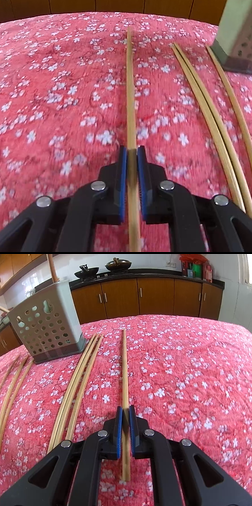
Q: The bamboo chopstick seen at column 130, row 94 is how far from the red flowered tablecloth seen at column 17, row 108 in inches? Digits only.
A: 4.4
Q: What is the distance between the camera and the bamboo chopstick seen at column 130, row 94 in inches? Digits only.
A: 6.2
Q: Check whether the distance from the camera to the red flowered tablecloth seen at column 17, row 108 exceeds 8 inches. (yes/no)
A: No
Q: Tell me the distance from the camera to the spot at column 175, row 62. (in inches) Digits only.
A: 7.8
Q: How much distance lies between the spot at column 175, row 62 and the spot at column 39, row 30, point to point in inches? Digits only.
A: 8.8
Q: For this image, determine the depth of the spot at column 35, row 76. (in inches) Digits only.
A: 6.8
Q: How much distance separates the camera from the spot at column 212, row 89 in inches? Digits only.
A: 6.8
